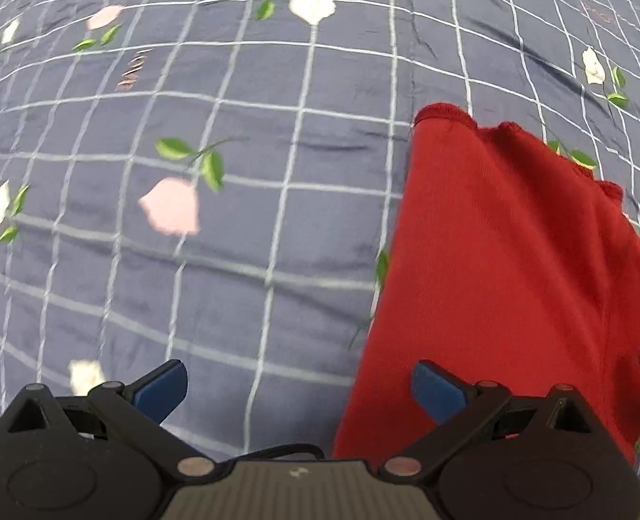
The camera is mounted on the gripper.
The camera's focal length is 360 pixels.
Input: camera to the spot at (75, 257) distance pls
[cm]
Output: ~24.8 cm
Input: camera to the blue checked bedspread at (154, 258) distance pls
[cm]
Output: ~24.5 cm
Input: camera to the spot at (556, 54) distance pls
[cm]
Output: ~25.2 cm
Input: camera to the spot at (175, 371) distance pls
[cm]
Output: ~11.7 cm
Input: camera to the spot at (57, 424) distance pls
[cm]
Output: ~5.9 cm
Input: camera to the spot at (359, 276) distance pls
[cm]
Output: ~23.3 cm
